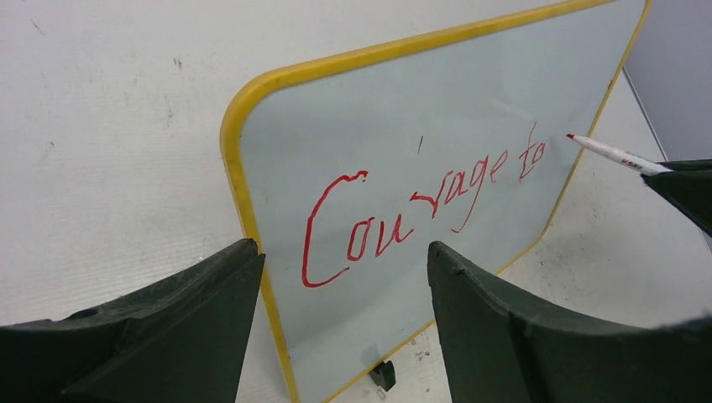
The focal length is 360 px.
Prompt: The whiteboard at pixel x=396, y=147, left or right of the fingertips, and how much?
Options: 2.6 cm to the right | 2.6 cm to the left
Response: 2.6 cm to the right

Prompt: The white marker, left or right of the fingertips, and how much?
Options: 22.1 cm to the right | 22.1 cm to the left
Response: 22.1 cm to the right

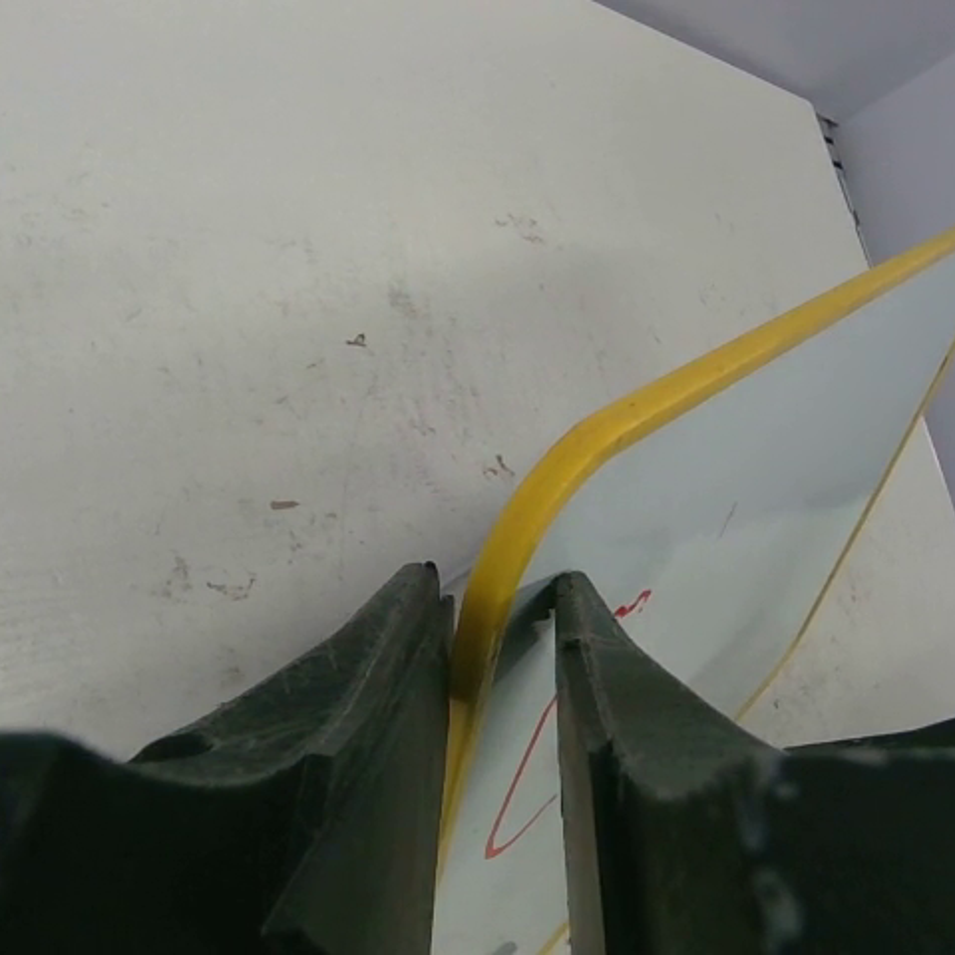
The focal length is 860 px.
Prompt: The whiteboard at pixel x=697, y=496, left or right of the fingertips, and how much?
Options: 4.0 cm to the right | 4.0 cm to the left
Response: 4.0 cm to the right

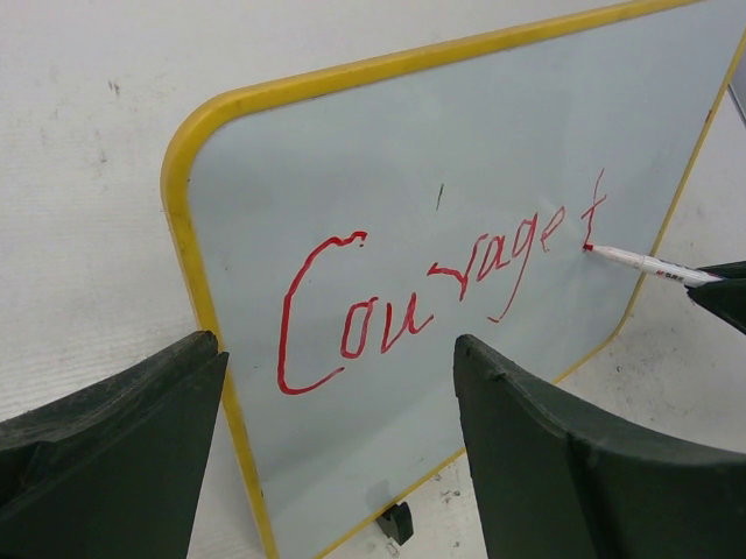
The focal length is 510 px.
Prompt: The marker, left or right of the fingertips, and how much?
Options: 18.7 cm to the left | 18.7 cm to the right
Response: 18.7 cm to the right

